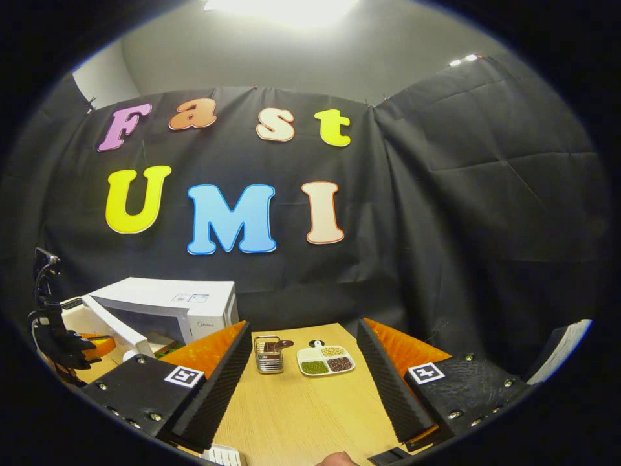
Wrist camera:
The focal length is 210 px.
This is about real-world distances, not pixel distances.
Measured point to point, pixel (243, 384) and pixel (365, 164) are 109.1 cm apart.
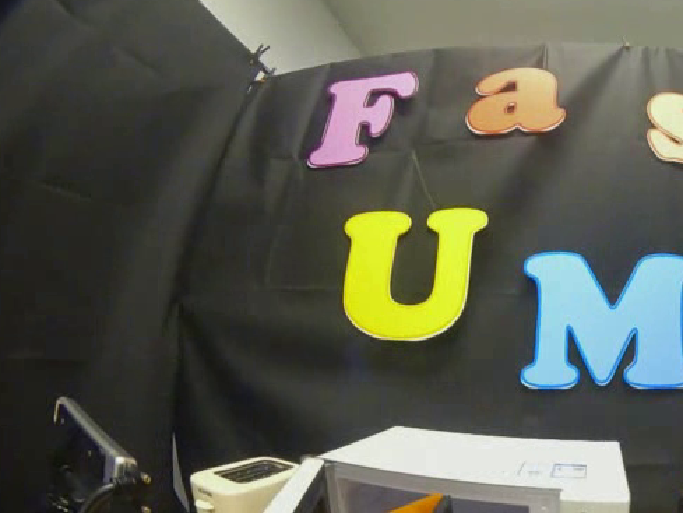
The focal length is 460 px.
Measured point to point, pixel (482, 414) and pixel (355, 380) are 28.1 cm apart.
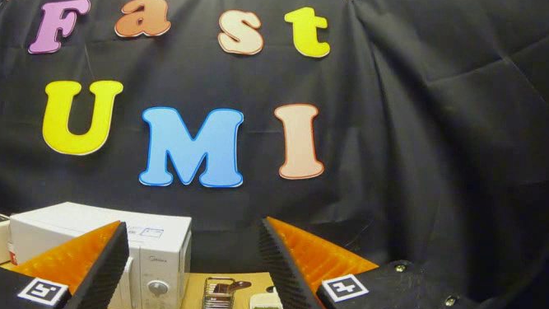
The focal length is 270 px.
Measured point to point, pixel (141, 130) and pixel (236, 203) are 42.5 cm apart.
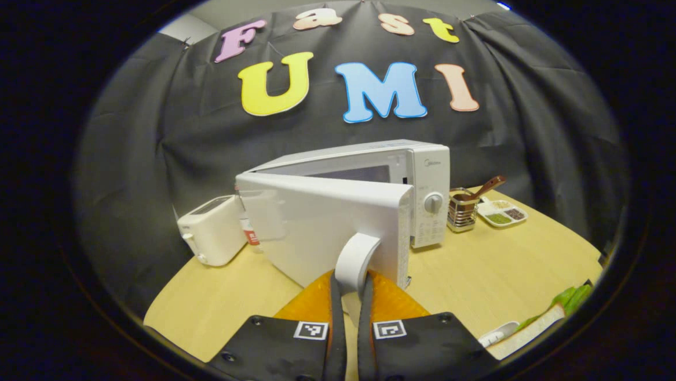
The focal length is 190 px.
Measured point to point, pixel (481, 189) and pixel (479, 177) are 47.0 cm apart.
